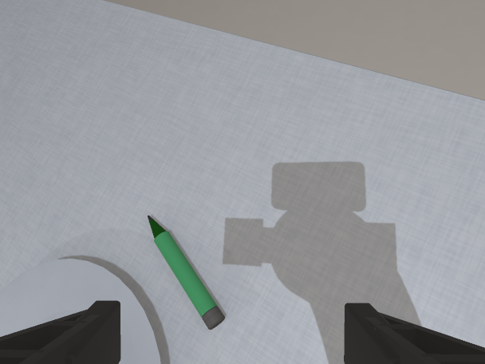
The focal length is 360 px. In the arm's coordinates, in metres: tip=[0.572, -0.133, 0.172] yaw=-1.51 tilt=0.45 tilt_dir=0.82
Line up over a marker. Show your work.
Marker: at (187, 276)
Going straight down, the gripper lands at: (316, 300)
Gap right in the picture ≈ -0.118 m
Gap up in the picture ≈ 0.019 m
Picture right, in the arm's axes = (cos(yaw), sin(yaw)) = (cos(-1.51), sin(-1.51)) = (0.061, -0.998)
Picture up, in the arm's axes = (-sin(yaw), cos(yaw)) = (0.998, 0.061)
Move = gap right · picture right + gap up · picture up = -0.118 · (0.061, -0.998) + 0.019 · (0.998, 0.061) = (0.012, 0.119) m
New position = tip + move = (0.572, -0.133) + (0.012, 0.119) = (0.584, -0.014) m
Length of the move = √(0.012² + 0.119²) = 0.120 m
Already lined up (within 0.02 m)? 0.120 ≥ 0.02, so no
